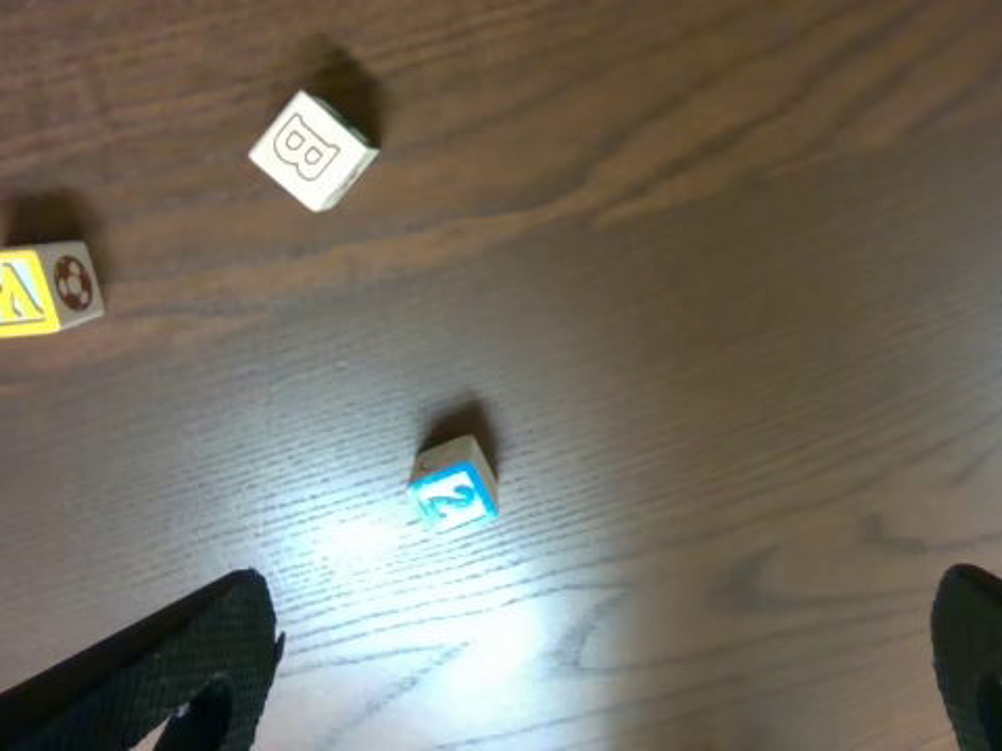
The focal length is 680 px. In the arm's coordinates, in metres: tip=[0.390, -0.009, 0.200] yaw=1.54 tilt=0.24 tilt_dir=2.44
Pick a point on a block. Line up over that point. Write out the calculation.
Block: pixel (314, 153)
Where the gripper would land: (522, 339)
Offset right in the picture: about -0.074 m
Offset up in the picture: about 0.075 m
Picture right, in the arm's axes = (cos(yaw), sin(yaw)) = (cos(1.54), sin(1.54)) = (0.031, 1.000)
Picture up, in the arm's axes = (-sin(yaw), cos(yaw)) = (-1.000, 0.031)
Move = offset right * picture right + offset up * picture up = -0.074 * (0.031, 1.000) + 0.075 * (-1.000, 0.031) = (-0.077, -0.072) m
Target = tip + move = (0.390, -0.009) + (-0.077, -0.072) = (0.313, -0.081) m
Distance to move = sqrt((-0.077)^2 + (-0.072)^2) = 0.105 m
Lined up before the move (within 0.02 m)? 0.105 >= 0.02, so no
